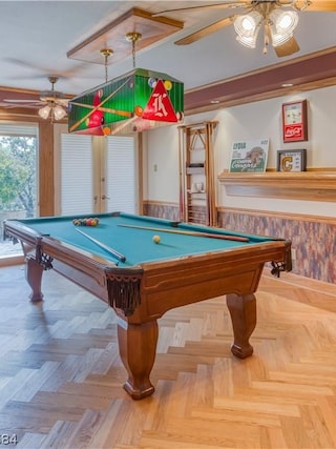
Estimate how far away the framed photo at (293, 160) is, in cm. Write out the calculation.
Opposite edges: (277, 160), (306, 160)
Physical size ≈ 34.2 cm
Apparent size = 306 - 277 = 29 px
Focal length ≈ 380 px
Depth = focal length · physical size / apparent size = 380 · 34.2 / 29 = 448.1 cm
